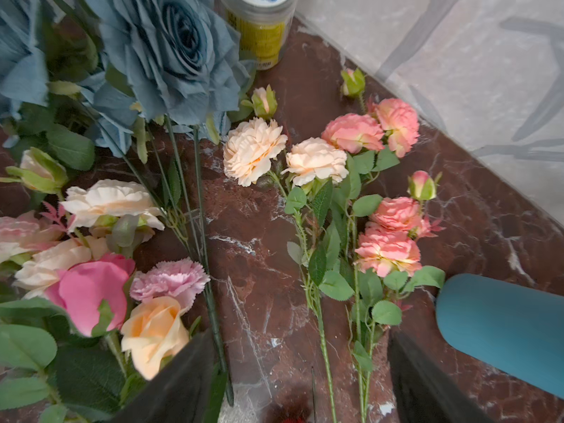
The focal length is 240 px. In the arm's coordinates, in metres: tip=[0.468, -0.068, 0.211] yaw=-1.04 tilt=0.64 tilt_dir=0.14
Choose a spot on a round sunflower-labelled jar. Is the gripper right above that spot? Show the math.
Round sunflower-labelled jar: at (260, 18)
Going straight down, the gripper lands at: (255, 275)
Gap right in the picture ≈ -0.008 m (measured parallel to the ground, though from here the point appears right of the landing spot)
Gap up in the picture ≈ 0.240 m
Picture right, in the arm's axes = (cos(yaw), sin(yaw)) = (cos(-1.04), sin(-1.04)) = (0.506, -0.862)
Picture up, in the arm's axes = (-sin(yaw), cos(yaw)) = (0.862, 0.506)
Move = gap right * picture right + gap up * picture up = -0.008 * (0.506, -0.862) + 0.240 * (0.862, 0.506) = (0.203, 0.128) m
Goal = tip + move = (0.468, -0.068) + (0.203, 0.128) = (0.671, 0.060) m
Length of the move = sqrt(0.203^2 + 0.128^2) = 0.240 m
Lined up (within 0.02 m)? 0.240 >= 0.02, so no
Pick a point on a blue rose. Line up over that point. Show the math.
Blue rose: at (171, 44)
Going straight down, the gripper lands at: (255, 275)
Gap right in the picture ≈ -0.068 m
Gap up in the picture ≈ 0.151 m
Picture right, in the arm's axes = (cos(yaw), sin(yaw)) = (cos(-1.04), sin(-1.04)) = (0.506, -0.862)
Picture up, in the arm's axes = (-sin(yaw), cos(yaw)) = (0.862, 0.506)
Move = gap right * picture right + gap up * picture up = -0.068 * (0.506, -0.862) + 0.151 * (0.862, 0.506) = (0.096, 0.135) m
Goal = tip + move = (0.468, -0.068) + (0.096, 0.135) = (0.564, 0.067) m
Length of the move = sqrt(0.096^2 + 0.135^2) = 0.166 m
Lined up before the move (within 0.02 m)? 0.166 >= 0.02, so no
